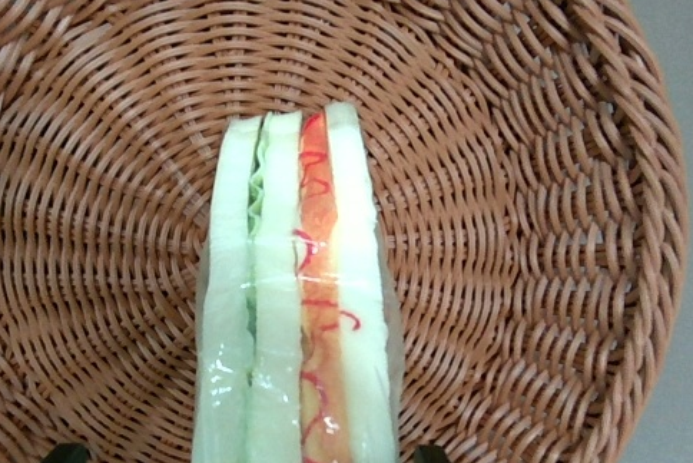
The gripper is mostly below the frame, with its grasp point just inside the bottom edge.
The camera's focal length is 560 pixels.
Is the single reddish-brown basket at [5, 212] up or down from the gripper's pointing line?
Shift up.
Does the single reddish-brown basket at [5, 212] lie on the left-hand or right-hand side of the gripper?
Hmm, left.
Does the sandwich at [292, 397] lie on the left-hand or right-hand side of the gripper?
Hmm, right.
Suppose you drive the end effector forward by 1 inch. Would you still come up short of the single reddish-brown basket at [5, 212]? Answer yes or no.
Yes.
